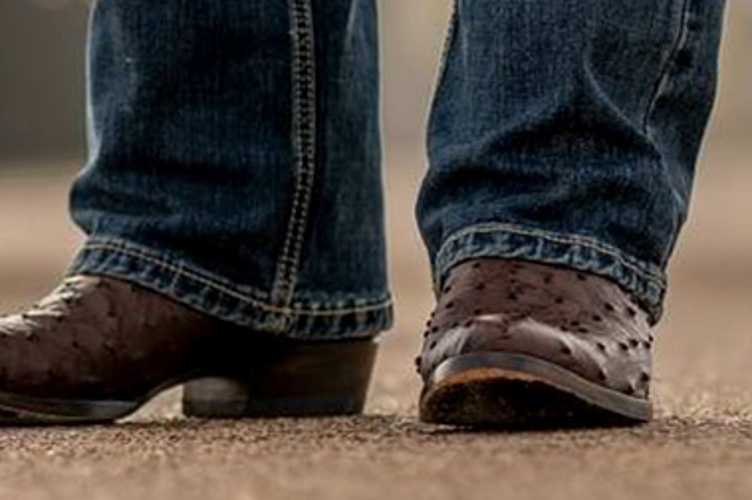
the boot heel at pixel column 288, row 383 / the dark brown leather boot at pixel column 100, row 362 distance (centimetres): 12
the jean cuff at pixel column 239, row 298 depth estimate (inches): 73
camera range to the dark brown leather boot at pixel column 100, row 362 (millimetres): 1824
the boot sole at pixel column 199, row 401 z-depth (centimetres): 189
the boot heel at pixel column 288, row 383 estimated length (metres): 0.11
